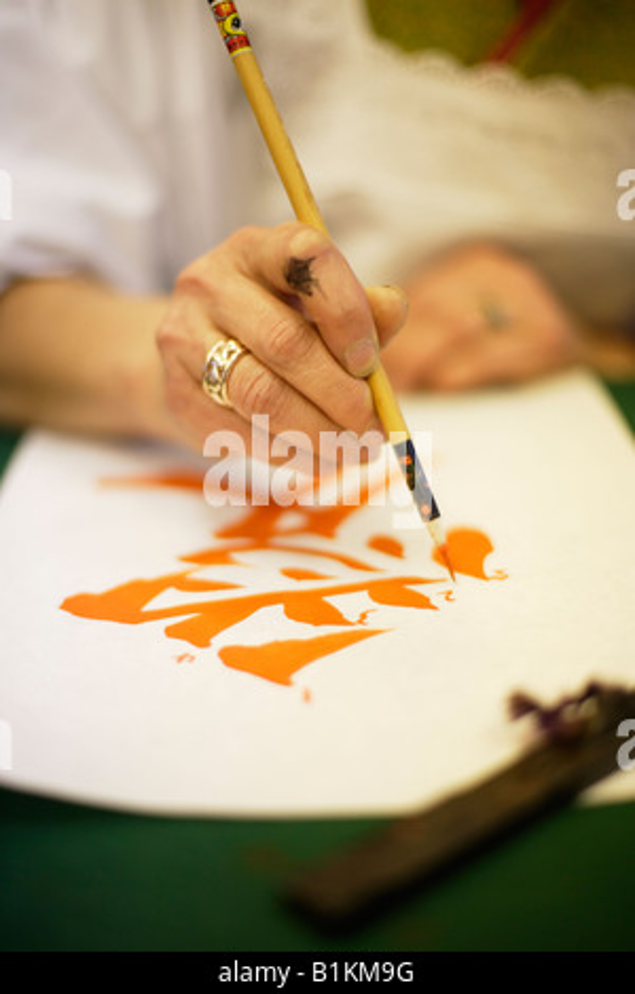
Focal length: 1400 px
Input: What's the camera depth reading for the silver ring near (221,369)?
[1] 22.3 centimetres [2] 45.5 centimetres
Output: [2] 45.5 centimetres
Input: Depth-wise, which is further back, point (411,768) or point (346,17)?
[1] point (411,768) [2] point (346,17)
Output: [2] point (346,17)
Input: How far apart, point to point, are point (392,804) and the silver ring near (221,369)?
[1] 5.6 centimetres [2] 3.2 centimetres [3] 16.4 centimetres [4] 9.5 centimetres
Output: [3] 16.4 centimetres
